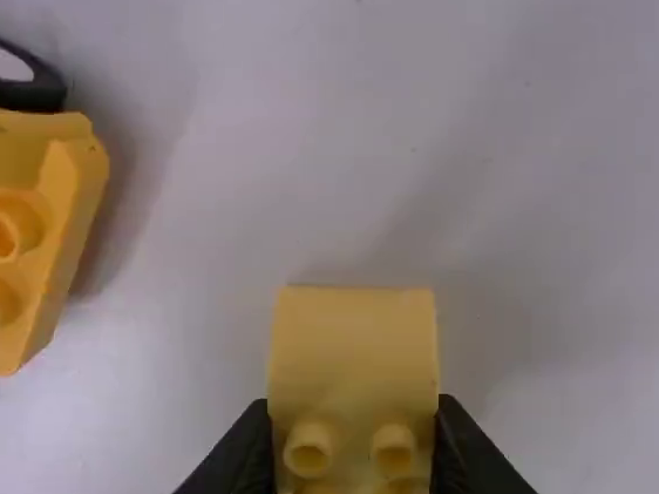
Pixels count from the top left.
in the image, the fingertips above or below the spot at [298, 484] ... Above.
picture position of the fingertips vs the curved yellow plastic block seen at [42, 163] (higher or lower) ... Lower.
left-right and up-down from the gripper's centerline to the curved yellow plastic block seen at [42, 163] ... 0.05 m to the left / 0.05 m up.
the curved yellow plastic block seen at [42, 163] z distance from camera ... 0.07 m.
